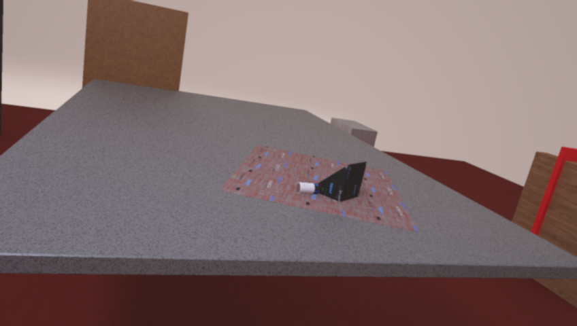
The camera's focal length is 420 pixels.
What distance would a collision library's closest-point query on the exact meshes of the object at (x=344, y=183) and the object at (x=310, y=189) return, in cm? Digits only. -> 0.6
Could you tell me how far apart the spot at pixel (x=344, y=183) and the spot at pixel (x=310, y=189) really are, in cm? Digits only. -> 8.1
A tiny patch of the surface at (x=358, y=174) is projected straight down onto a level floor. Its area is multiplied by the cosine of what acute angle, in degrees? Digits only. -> 90
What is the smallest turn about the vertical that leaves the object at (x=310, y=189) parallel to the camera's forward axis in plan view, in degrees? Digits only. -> 65
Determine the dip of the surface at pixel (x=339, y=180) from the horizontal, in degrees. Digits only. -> 90
